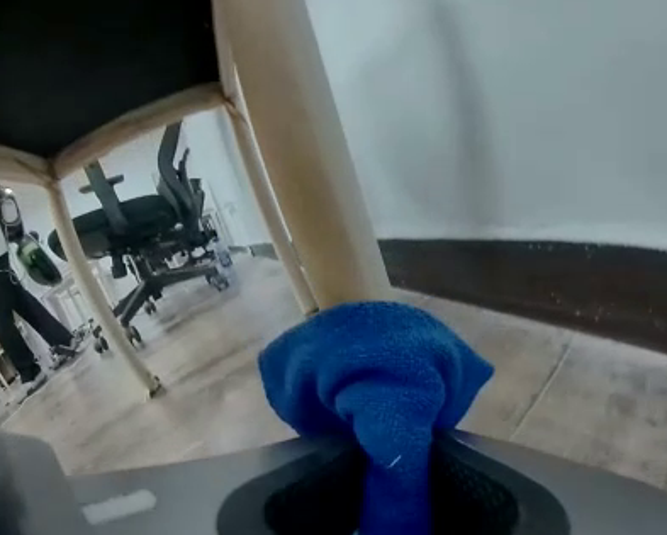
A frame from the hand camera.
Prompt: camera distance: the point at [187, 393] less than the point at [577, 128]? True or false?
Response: false

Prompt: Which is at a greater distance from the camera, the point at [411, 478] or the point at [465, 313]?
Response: the point at [465, 313]

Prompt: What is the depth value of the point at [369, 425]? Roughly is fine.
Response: 0.08 metres

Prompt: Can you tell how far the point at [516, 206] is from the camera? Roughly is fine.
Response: 0.19 metres

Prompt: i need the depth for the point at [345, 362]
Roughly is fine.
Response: 0.09 metres

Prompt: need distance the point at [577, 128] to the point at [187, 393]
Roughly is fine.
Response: 0.52 metres

